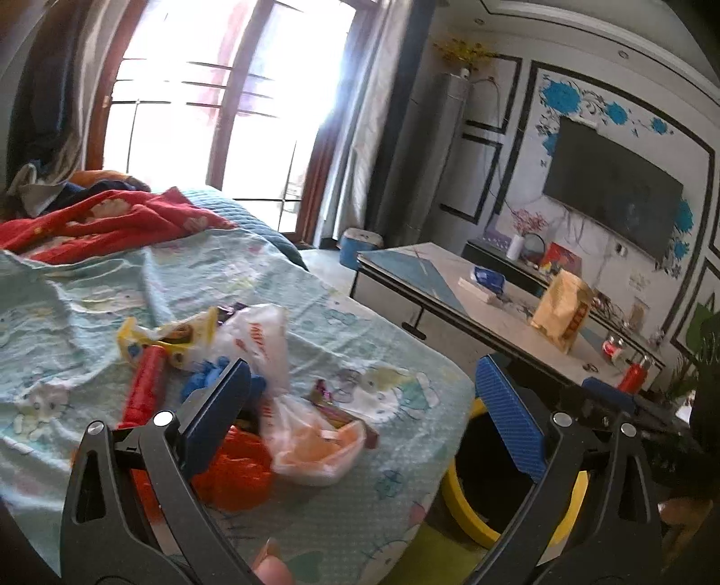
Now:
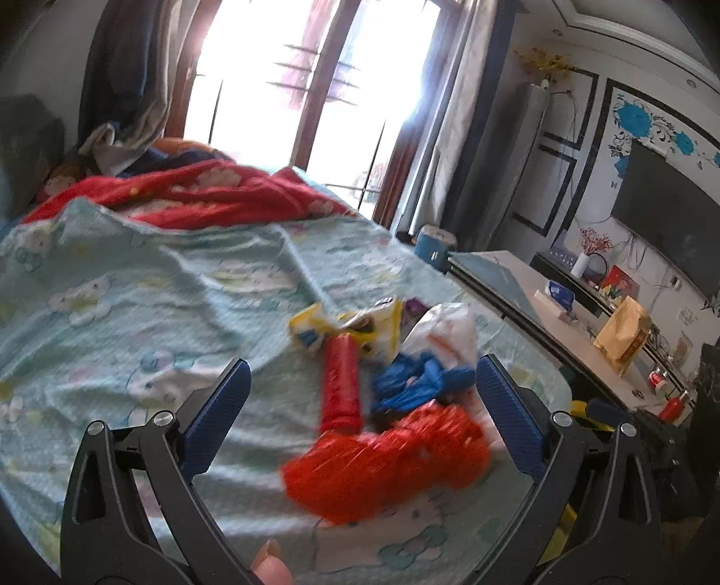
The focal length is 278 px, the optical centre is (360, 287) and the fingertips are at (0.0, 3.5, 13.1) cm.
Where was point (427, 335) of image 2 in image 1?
[234, 340]
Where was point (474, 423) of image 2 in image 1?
[254, 437]
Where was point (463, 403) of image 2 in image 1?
[256, 414]
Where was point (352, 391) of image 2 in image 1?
[141, 399]
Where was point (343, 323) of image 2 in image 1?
[160, 335]
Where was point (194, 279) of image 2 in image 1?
[64, 306]
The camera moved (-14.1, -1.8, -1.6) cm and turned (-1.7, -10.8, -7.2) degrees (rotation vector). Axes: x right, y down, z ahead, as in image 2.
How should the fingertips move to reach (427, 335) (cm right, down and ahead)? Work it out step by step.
Same point in image 1: (234, 340)
Lens distortion: too large to triangulate
Estimated depth ≈ 25.4 cm
Right of the camera ≈ 6.3 cm
Down from the camera ≈ 4.5 cm
From the fingertips = (right, down, depth) − fingertips = (6.3, 4.5, 25.4) − (0.0, 3.5, 13.1) = (6.3, 1.0, 12.3) cm
Between the fingers? no
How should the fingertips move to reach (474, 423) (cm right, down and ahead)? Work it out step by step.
Same point in image 1: (254, 437)
Lens distortion: too large to triangulate
Estimated depth ≈ 17.4 cm
Right of the camera ≈ 8.4 cm
Down from the camera ≈ 10.1 cm
From the fingertips = (right, down, depth) − fingertips = (8.4, 10.1, 17.4) − (0.0, 3.5, 13.1) = (8.4, 6.6, 4.3) cm
Between the fingers? no
